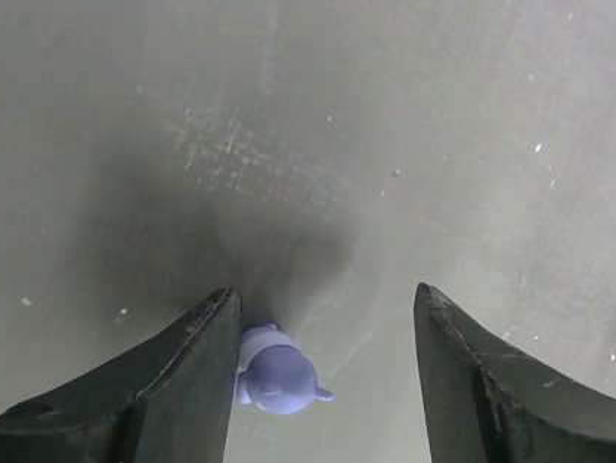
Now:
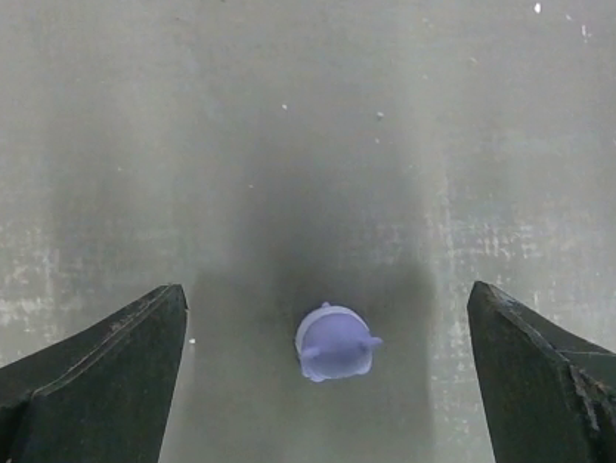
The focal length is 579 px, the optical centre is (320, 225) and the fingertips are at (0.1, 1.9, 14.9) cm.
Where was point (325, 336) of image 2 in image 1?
[285, 374]
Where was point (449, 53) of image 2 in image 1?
[468, 148]
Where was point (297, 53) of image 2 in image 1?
[365, 73]
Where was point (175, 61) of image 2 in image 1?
[257, 6]
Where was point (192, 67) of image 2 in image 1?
[270, 25]
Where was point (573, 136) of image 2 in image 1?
[502, 264]
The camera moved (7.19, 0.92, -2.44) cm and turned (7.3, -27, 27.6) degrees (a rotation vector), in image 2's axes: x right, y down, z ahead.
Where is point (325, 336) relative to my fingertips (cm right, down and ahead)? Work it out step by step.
Same point in image 1: (285, 374)
Lens distortion: small
With the camera's turn undone = (285, 374) rotated by (-7.3, 27, -27.6) degrees = (677, 404)
Shift in x = 677 - 325 = 352 px
Pixels from centre = 677 - 320 = 357 px
Depth = (focal length * move right - pixels from centre * move ahead) / shift = (579 * 7.19 - 357 * (-2.44)) / 352 = (4163.01 - (-871.08)) / 352 = 5034.09 / 352 = 14.3 cm
Right of the camera = (x - centre x) * depth / focal length = (325 - 320) * 14.3 / 579 = 0.1 cm
Down from the camera = (y - centre y) * depth / focal length = (336 - 225) * 14.3 / 579 = 2.7 cm
From the fingertips = (right, down, depth) - fingertips = (0.1, 2.7, 14.3) - (0.1, 1.9, 14.9) = (0.0, 0.8, -0.6) cm
Would closing now pinch that exact spot? yes
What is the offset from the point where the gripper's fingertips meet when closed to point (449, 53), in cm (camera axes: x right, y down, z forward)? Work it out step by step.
Same point in image 1: (468, 148)
Lens distortion: small
With the camera's turn undone = (468, 148) rotated by (-7.3, 27, -27.6) degrees = (754, 61)
Shift in x = 754 - 449 = 305 px
Pixels from centre = 754 - 320 = 434 px
Depth = (focal length * move right - pixels from centre * move ahead) / shift = (579 * 7.19 - 434 * (-2.44)) / 305 = (4163.01 - (-1058.96)) / 305 = 5221.97 / 305 = 17.1 cm
Right of the camera = (x - centre x) * depth / focal length = (449 - 320) * 17.1 / 579 = 3.8 cm
Down from the camera = (y - centre y) * depth / focal length = (53 - 225) * 17.1 / 579 = -5.1 cm
From the fingertips = (right, down, depth) - fingertips = (3.8, -5.1, 17.1) - (0.1, 1.9, 14.9) = (3.7, -7.0, 2.2) cm
Would closing now pinch that exact spot? no
